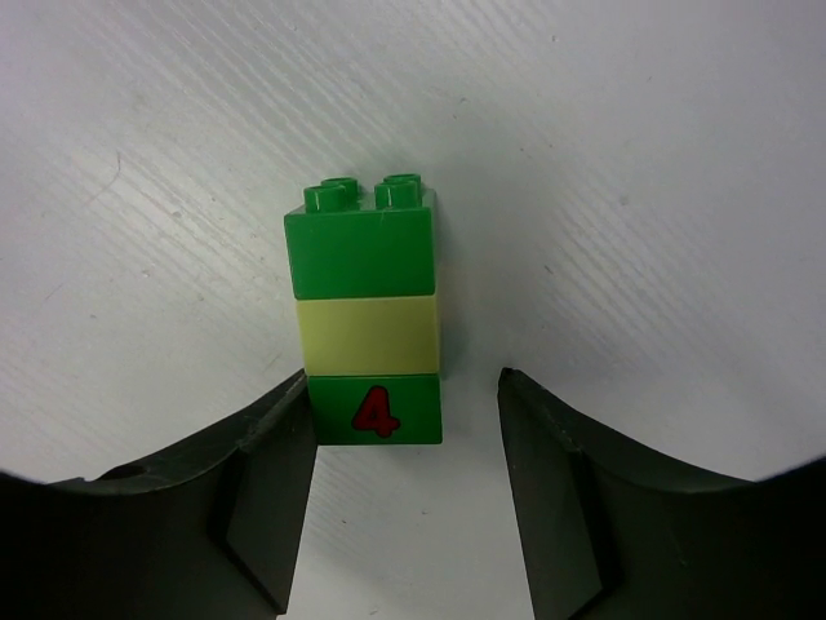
- What is the longest measurement of the green brick @ 414,394 in metres?
= 0.030
- Depth to the green brick @ 414,394, please. Report lengths in metres.
= 0.117
